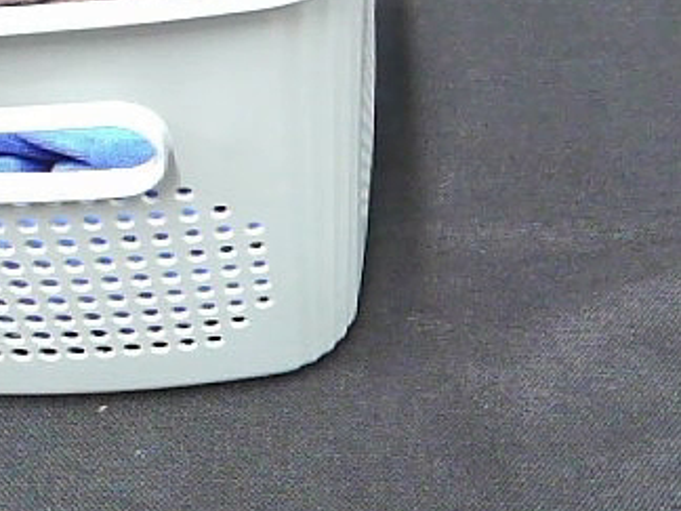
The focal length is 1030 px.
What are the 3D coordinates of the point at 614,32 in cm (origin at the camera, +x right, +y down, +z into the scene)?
(15.2, -12.4, 57.5)

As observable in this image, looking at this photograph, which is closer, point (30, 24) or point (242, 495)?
point (30, 24)

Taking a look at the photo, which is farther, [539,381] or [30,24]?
[539,381]

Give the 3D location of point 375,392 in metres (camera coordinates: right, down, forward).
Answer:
(0.014, 0.055, 0.418)

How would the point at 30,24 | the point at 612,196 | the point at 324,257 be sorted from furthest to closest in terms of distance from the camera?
the point at 612,196, the point at 324,257, the point at 30,24

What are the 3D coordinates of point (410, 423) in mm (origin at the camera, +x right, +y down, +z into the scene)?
(28, 67, 406)

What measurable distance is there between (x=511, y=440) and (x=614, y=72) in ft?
0.791

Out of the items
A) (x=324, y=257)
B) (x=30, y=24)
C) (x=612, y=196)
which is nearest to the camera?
(x=30, y=24)

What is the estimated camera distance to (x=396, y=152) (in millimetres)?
513

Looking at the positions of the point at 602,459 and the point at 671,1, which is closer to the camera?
the point at 602,459

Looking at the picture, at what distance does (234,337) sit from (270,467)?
52 mm

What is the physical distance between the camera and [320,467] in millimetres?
395

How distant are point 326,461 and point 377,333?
65mm

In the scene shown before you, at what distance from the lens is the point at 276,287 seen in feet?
1.233

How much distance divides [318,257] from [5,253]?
0.105 metres

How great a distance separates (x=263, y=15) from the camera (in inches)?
11.20

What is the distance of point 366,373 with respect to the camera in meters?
0.424

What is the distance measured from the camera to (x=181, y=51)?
28.8cm

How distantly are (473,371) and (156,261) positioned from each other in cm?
14.3

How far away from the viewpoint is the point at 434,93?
21.40 inches

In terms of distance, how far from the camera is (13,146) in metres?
0.398

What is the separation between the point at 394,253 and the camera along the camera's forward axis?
0.468 metres

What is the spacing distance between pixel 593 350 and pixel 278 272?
144 mm
